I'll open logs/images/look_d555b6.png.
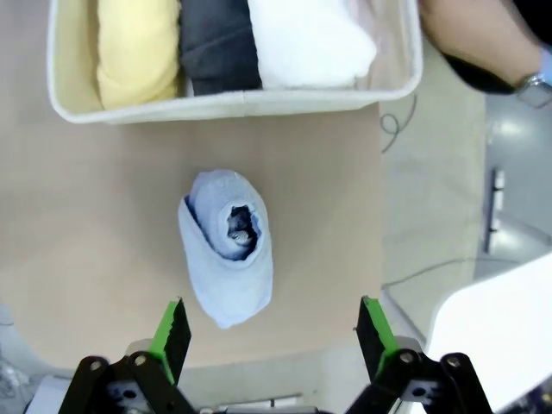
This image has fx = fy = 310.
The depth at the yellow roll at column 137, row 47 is 218 mm.
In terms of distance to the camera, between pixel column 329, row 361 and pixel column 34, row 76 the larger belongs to pixel column 329, row 361.
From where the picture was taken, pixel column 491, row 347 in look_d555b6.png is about 542 mm away.
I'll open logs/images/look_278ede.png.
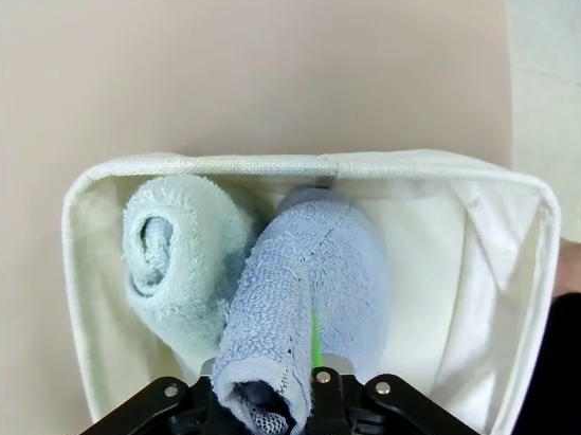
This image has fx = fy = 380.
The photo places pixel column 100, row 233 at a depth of 188 mm.
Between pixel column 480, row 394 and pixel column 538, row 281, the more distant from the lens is pixel column 480, row 394.
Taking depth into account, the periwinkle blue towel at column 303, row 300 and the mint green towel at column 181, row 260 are 51 mm apart.
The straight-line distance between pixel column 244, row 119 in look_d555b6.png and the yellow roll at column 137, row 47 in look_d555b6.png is 144 mm.
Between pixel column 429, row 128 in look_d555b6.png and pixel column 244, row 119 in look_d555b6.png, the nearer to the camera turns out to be pixel column 244, row 119 in look_d555b6.png.
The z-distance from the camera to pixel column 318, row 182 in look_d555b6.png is 365 mm.
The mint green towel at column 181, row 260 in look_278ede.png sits 140 mm from the camera.
